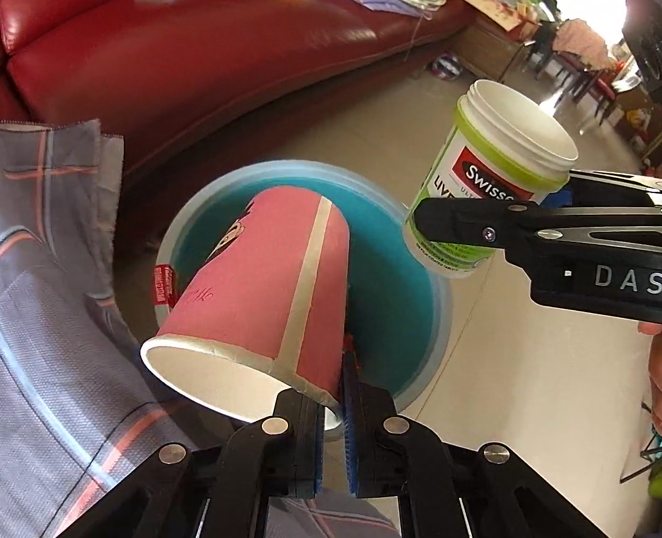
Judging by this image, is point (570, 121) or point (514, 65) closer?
point (514, 65)

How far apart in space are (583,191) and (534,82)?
320.4 centimetres

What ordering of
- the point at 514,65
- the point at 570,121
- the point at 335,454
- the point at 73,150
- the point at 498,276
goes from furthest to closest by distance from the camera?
the point at 570,121 → the point at 514,65 → the point at 498,276 → the point at 335,454 → the point at 73,150

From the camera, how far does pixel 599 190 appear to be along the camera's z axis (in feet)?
0.371

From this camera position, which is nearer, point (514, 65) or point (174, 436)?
point (174, 436)

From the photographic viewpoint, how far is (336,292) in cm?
13.2

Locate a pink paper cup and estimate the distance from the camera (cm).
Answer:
(260, 303), 10.7 cm

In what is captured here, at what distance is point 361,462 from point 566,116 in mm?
3186

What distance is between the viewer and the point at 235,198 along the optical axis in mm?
268

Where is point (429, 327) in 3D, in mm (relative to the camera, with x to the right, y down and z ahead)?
(81, 48, 259)

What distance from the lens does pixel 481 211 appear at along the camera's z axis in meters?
0.104

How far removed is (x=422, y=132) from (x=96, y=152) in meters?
1.103

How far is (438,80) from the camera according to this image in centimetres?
143.7

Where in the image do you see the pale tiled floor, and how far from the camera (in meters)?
(525, 362), 0.775 meters

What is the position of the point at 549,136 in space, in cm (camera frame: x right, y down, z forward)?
(8.9, -5.5, 10.3)

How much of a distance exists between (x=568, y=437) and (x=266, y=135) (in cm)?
114.8

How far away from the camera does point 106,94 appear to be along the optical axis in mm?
304

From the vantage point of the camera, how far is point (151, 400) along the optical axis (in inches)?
6.02

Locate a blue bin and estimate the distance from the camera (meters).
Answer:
(392, 309), 0.329 meters

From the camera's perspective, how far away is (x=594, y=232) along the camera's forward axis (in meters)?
0.066
